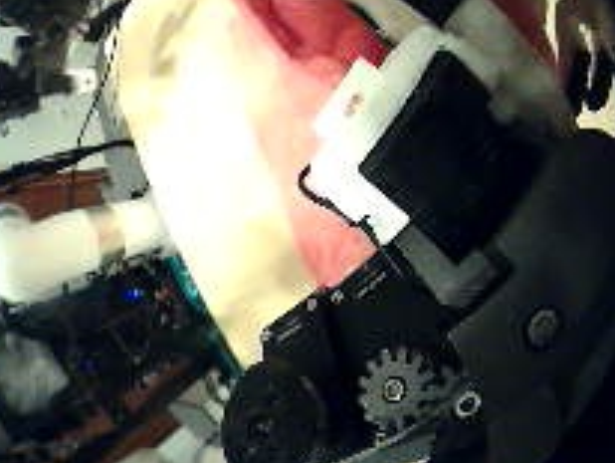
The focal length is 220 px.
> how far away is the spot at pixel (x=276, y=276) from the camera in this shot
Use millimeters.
approx. 280 millimeters
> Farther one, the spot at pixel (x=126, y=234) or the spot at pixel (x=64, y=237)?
the spot at pixel (x=126, y=234)
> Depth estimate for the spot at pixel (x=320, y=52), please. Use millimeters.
approx. 163 millimeters
